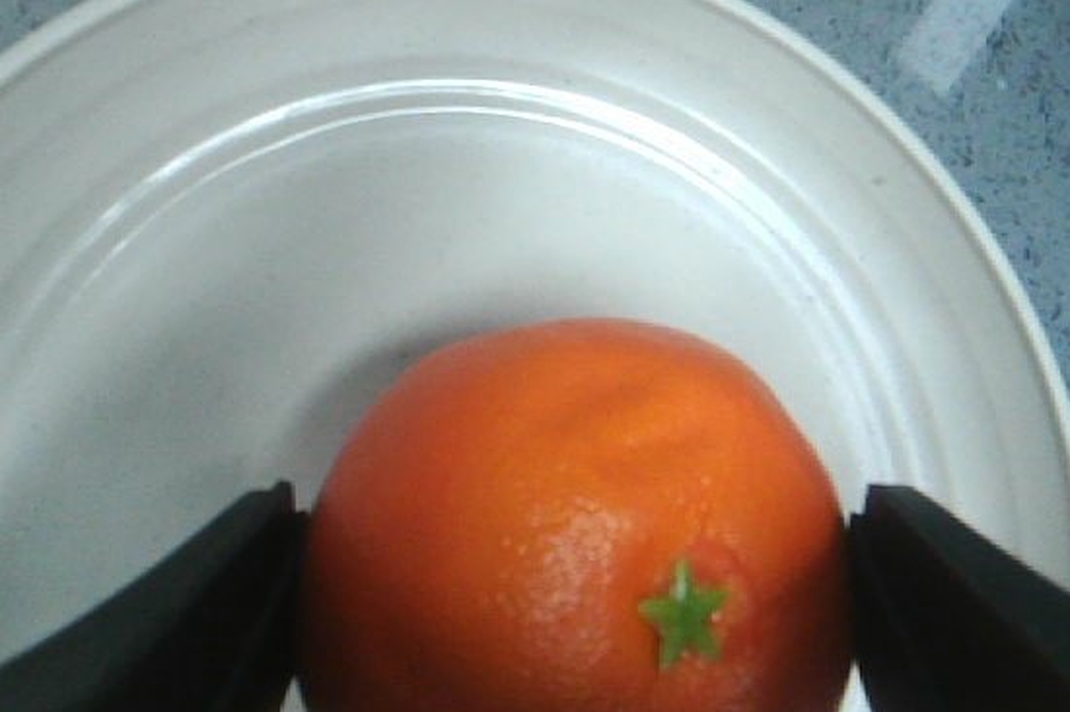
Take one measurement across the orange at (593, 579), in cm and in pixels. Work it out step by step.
Physical size ≈ 6.0 cm
Edge pixels: (304, 579), (845, 579)
Size in the image = 845 - 304 = 541 px
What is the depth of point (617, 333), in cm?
11.6
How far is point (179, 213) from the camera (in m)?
0.16
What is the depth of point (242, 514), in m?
0.10
